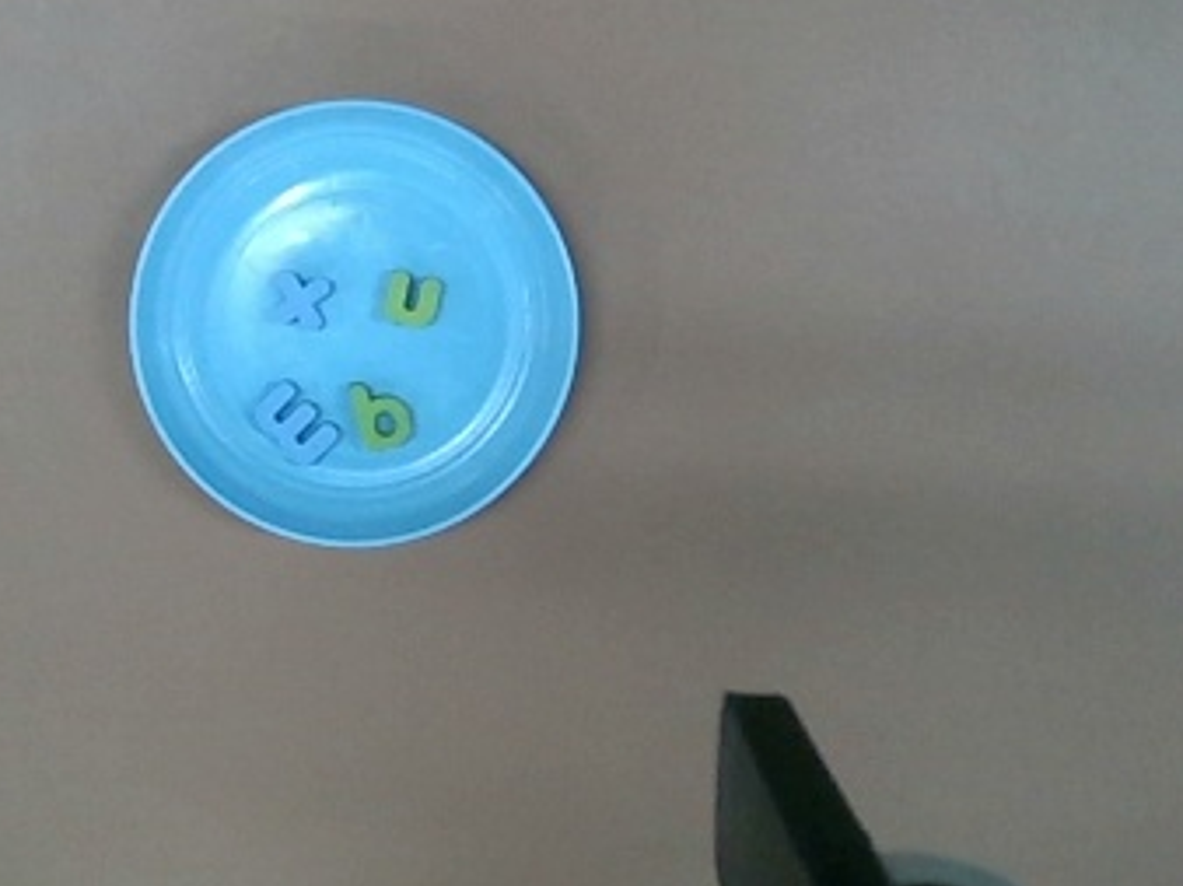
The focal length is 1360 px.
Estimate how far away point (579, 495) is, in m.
0.634
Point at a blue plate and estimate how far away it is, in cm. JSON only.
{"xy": [358, 292], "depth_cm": 62.3}
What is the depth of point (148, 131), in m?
0.622
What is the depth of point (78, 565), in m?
0.632
